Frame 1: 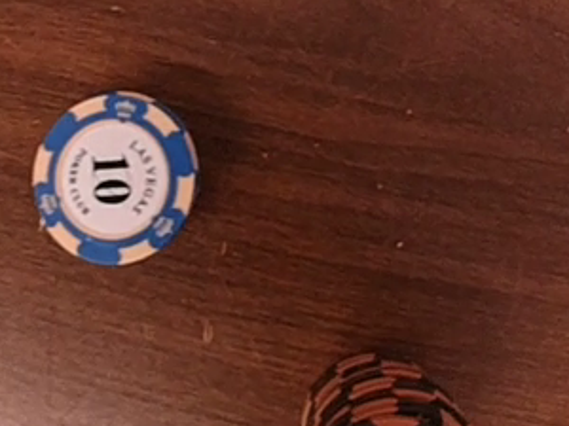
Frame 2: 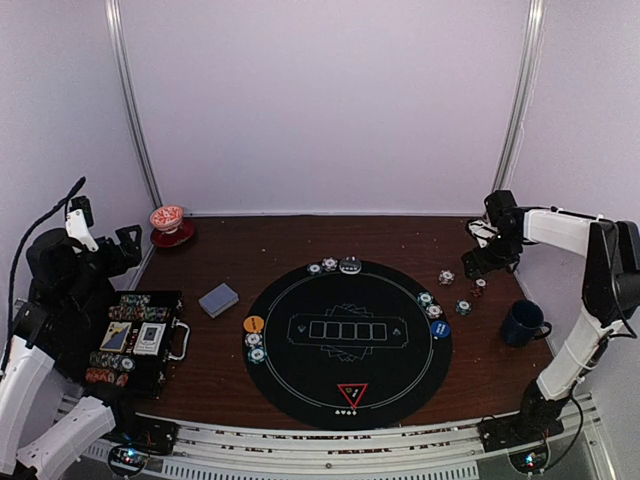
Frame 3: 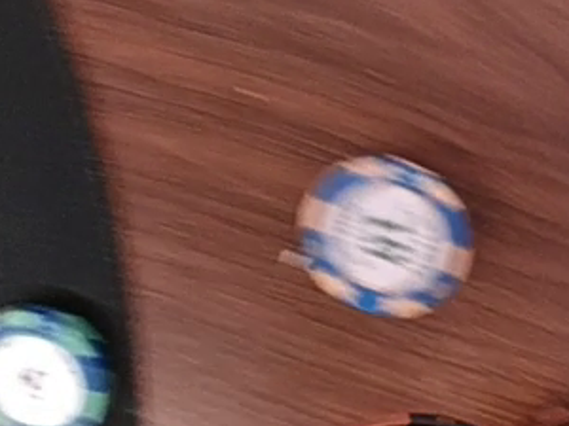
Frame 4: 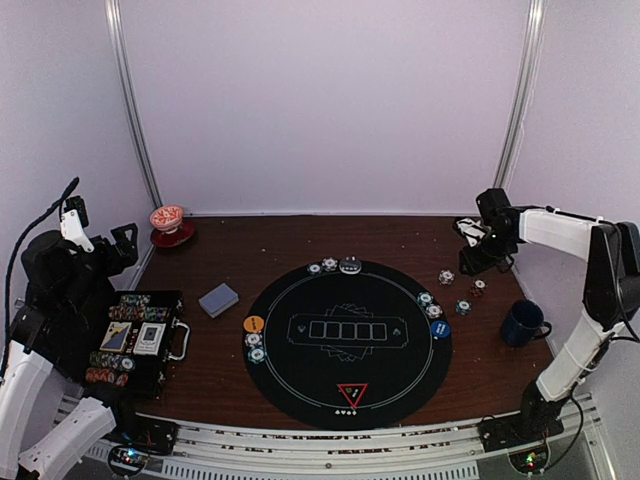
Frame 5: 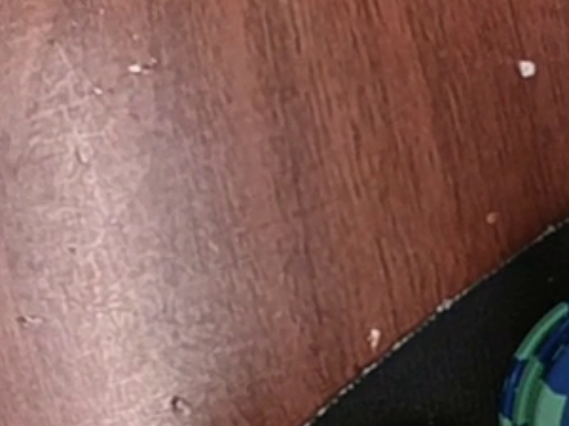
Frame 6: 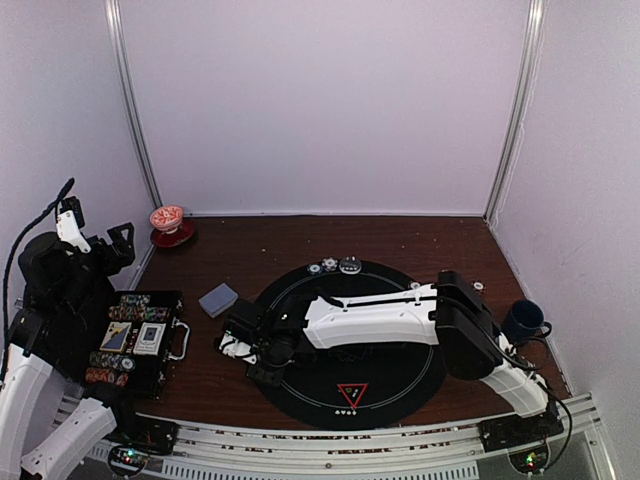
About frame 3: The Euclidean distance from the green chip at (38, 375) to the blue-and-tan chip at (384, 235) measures ten centimetres.
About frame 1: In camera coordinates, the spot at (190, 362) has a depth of seventeen centimetres.
